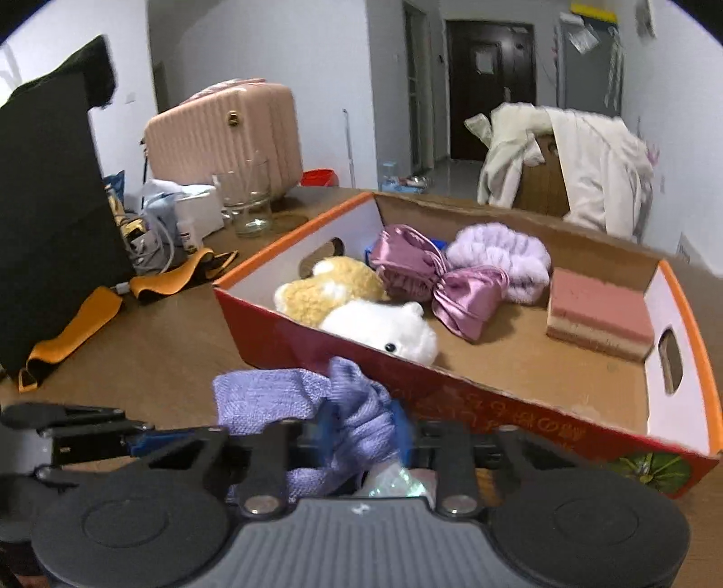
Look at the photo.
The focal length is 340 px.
pink sponge in view ... Yes
the satin bow observed depth (inches) ... 11
